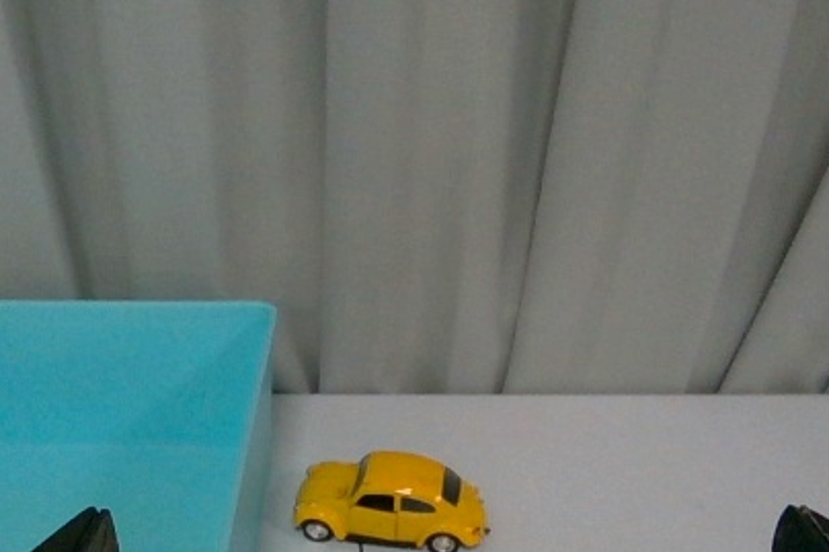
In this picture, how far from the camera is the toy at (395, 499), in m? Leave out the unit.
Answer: 0.432
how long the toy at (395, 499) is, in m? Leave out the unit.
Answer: 0.101
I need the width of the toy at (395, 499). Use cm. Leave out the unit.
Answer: 4.9
